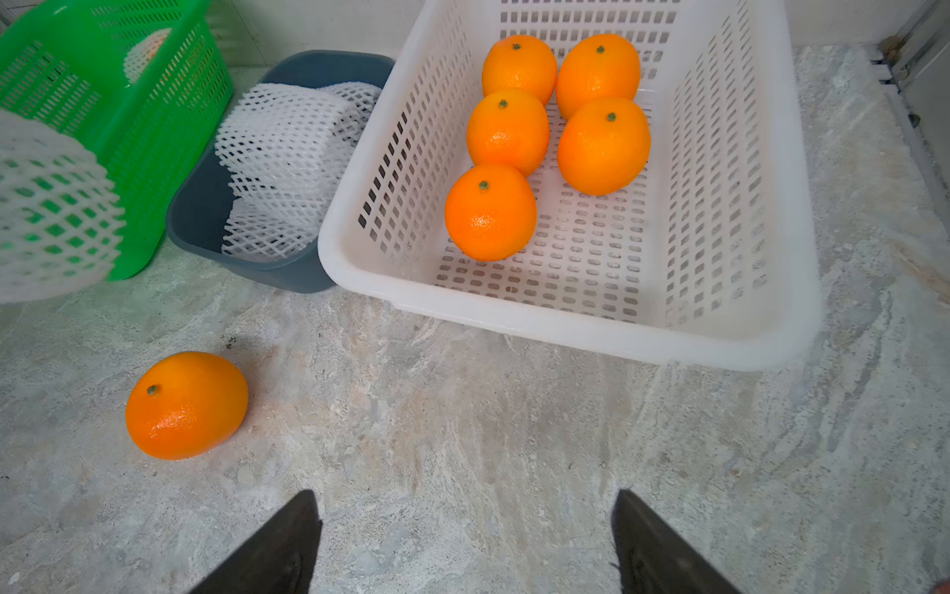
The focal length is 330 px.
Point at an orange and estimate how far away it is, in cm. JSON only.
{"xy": [186, 407], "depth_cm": 24.0}
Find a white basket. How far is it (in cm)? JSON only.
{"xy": [684, 261], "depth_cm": 24.7}
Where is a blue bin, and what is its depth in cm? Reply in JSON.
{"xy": [199, 209], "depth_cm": 31.4}
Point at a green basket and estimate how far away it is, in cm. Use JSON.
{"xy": [146, 124], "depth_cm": 33.9}
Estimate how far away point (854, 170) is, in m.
0.296
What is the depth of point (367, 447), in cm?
26.2
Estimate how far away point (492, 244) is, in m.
0.262
